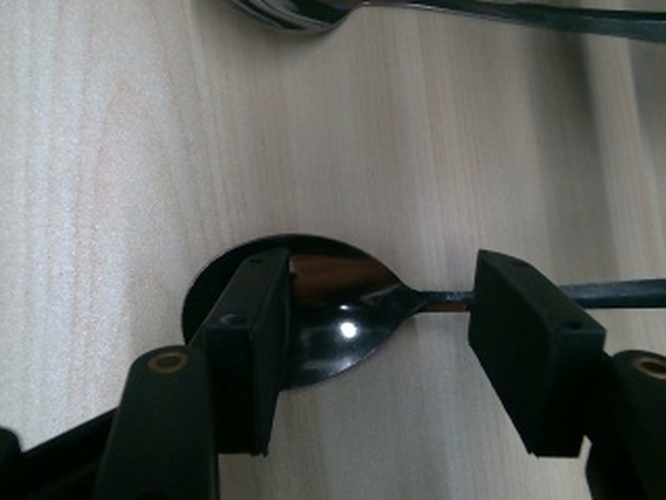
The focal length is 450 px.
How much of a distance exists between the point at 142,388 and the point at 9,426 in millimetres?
59

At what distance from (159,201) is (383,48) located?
73mm

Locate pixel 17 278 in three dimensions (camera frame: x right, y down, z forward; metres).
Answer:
(-0.067, 0.006, 0.096)

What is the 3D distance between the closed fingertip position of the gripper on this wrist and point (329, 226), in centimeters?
1.7

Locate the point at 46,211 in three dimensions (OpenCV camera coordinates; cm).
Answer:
(-6.3, -0.8, 9.9)

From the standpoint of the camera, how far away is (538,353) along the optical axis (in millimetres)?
71

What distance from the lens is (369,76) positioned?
4.85 inches

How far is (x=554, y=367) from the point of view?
6.7 cm

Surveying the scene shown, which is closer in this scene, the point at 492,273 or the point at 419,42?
the point at 492,273

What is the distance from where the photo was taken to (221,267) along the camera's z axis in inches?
4.11

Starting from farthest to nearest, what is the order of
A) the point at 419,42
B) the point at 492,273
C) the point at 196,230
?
the point at 419,42
the point at 196,230
the point at 492,273

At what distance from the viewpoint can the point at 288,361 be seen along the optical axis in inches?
3.55

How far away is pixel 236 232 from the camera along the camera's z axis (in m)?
0.11

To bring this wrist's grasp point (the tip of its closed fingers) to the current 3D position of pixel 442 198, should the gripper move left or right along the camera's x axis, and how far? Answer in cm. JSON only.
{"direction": "right", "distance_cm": 2.1}

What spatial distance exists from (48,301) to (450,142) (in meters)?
0.11

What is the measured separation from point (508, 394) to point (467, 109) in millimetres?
84

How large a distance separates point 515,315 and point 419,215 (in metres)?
0.05

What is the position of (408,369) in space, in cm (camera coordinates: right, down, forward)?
(2.0, 3.2, 12.0)

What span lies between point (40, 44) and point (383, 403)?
118 millimetres

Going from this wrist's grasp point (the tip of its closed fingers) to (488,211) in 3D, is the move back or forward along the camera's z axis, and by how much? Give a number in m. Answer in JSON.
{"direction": "forward", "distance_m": 0.018}

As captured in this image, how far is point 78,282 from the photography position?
0.10 m

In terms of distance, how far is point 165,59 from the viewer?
10.9cm

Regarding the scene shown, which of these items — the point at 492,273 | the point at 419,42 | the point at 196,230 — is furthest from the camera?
the point at 419,42

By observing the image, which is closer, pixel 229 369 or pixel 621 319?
pixel 229 369

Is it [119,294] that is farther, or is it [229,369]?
[119,294]

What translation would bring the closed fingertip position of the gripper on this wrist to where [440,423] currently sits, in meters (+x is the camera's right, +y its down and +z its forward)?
(0.019, 0.040, 0.009)

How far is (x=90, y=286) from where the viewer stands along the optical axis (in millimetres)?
100
